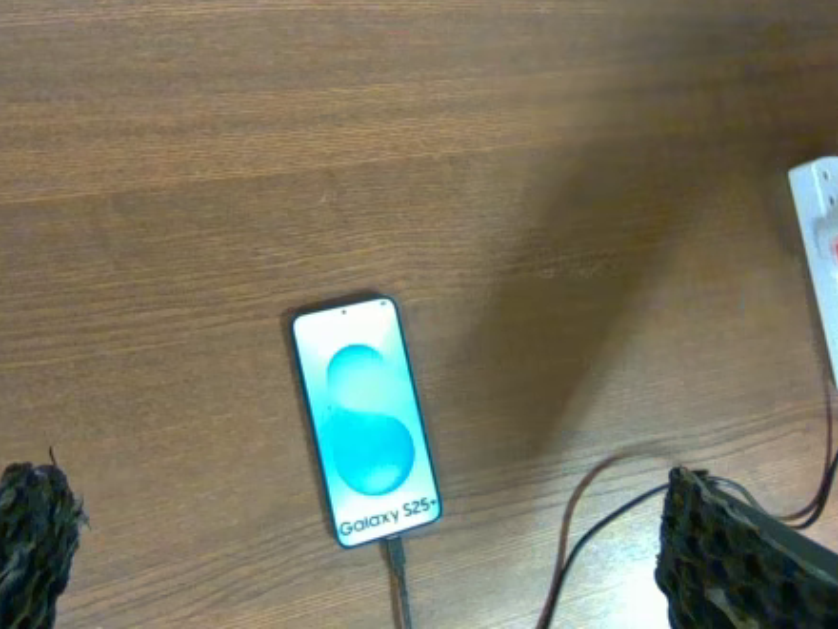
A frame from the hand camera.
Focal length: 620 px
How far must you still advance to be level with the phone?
257 millimetres
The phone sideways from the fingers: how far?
left 5 millimetres
